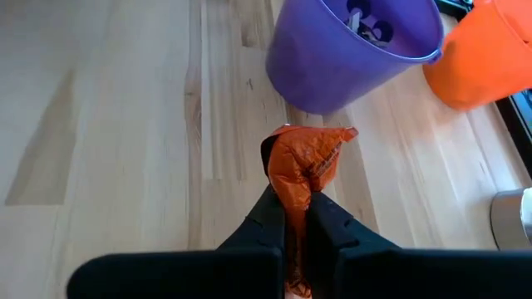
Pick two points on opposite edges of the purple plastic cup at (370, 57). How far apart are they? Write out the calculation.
Physical span ≈ 15.7 cm
Endpoints: (268, 57), (440, 57)
Span in pixels = 440 - 268 = 172 px
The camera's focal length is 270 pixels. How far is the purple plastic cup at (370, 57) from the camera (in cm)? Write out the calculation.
Depth = focal length × physical span / span in pixels = 270 × 15.7 / 172 = 24.6 cm
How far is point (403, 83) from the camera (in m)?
0.386
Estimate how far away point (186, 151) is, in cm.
23.2
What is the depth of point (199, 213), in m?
0.217
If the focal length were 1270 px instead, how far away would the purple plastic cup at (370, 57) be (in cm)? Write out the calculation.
Depth = focal length × physical span / span in pixels = 1270 × 15.7 / 172 = 115.9 cm
